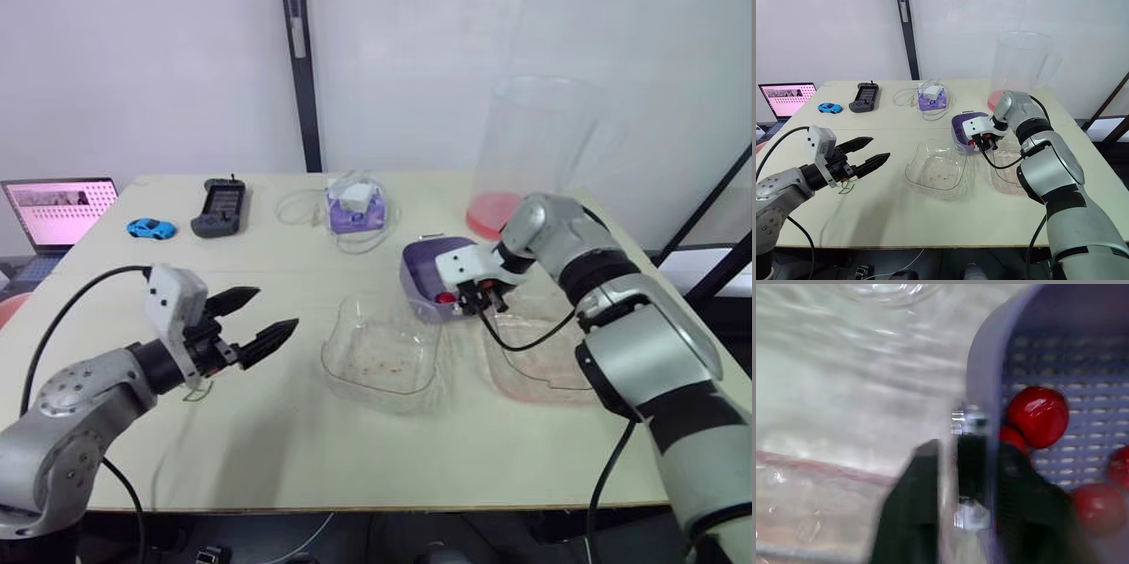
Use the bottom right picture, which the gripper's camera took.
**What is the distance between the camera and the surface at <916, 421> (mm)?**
133 millimeters.

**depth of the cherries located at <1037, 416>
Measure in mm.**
116 millimeters.

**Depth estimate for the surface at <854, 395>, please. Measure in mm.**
126 millimeters.

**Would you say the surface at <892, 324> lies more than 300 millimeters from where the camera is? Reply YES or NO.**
NO.

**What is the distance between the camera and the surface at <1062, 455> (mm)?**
142 millimeters.

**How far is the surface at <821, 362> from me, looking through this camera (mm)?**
121 millimeters.

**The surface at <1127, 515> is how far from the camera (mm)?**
137 millimeters.

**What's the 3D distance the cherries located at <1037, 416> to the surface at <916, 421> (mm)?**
60 millimeters.

